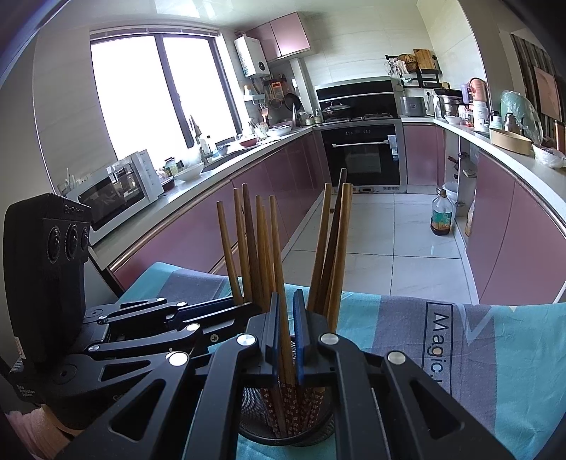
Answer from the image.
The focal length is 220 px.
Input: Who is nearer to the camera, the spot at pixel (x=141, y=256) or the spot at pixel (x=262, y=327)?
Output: The spot at pixel (x=262, y=327), it seems.
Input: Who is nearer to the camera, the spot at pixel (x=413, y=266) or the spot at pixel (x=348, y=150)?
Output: The spot at pixel (x=413, y=266), it seems.
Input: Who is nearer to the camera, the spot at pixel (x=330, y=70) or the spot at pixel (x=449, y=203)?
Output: The spot at pixel (x=449, y=203), it seems.
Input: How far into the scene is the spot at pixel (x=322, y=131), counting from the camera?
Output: I'd estimate 1.856 m.
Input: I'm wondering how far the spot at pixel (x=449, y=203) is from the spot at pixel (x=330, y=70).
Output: They're about 1.861 m apart.
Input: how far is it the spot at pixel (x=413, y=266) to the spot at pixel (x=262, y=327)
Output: That's roughly 1.328 m.
